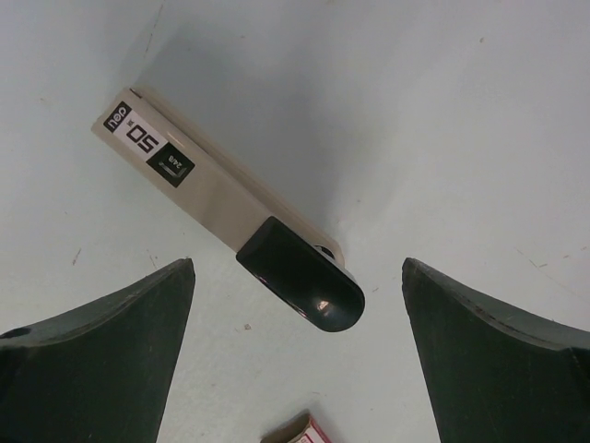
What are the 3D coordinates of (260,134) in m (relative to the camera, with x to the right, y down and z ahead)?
(-0.018, -0.046, 0.195)

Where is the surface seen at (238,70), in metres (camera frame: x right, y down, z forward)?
(-0.029, -0.076, 0.185)

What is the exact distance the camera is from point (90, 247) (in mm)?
195

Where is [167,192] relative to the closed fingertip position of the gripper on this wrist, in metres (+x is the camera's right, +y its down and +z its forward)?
(-0.052, -0.028, 0.001)

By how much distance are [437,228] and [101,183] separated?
0.656ft

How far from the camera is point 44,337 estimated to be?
7.0 cm

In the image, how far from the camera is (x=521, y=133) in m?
0.23

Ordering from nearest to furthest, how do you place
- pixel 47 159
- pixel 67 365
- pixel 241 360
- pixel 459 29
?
pixel 67 365
pixel 47 159
pixel 459 29
pixel 241 360

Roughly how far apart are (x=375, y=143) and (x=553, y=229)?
0.15 meters

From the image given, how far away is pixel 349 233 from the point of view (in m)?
0.22

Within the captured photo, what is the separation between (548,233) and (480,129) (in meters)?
0.10

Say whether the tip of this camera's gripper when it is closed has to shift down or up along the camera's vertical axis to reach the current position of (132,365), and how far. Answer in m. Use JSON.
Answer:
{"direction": "down", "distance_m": 0.022}

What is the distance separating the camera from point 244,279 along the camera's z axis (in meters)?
0.22

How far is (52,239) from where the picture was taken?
0.19 metres

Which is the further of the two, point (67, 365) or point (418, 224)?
point (418, 224)

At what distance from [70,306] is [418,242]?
0.696 feet

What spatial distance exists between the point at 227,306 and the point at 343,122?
129mm

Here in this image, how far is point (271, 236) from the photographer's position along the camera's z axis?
0.15m

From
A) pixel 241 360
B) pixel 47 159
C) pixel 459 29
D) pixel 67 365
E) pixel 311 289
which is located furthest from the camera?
pixel 241 360

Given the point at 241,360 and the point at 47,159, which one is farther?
the point at 241,360

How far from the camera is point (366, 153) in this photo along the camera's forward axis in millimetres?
210

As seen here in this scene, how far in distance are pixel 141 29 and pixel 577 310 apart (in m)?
0.36

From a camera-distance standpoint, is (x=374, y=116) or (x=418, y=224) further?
(x=418, y=224)

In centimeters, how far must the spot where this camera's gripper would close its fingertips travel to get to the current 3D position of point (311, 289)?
1.9

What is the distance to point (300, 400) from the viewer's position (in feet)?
0.81

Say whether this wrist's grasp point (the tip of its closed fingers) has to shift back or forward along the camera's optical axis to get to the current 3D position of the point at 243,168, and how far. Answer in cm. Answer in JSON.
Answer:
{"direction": "forward", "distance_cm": 4.8}

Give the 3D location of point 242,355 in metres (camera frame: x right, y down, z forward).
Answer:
(-0.033, 0.088, 0.230)
